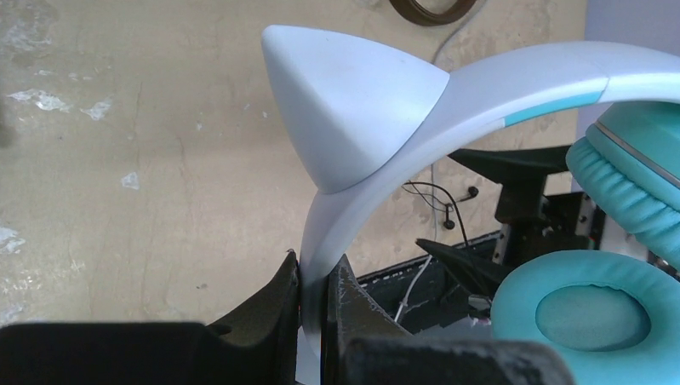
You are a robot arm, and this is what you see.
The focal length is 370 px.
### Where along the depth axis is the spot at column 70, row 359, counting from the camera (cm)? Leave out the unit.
3.1

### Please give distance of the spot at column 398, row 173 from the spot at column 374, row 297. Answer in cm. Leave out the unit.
46.0

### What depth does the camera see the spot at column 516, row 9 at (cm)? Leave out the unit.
57.4

